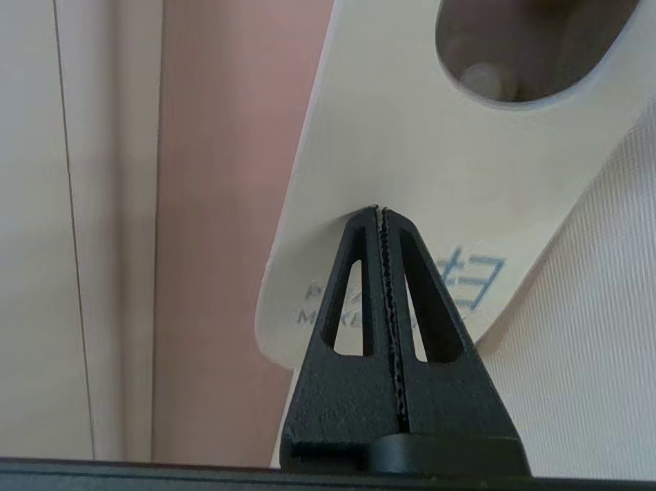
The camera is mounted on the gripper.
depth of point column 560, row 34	13.9 centimeters.
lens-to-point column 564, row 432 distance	19.0 centimeters.
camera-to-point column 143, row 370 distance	71.8 centimeters.
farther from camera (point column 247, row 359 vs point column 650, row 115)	Point column 247, row 359.
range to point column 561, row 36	13.9 centimeters.
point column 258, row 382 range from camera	50.7 centimeters.
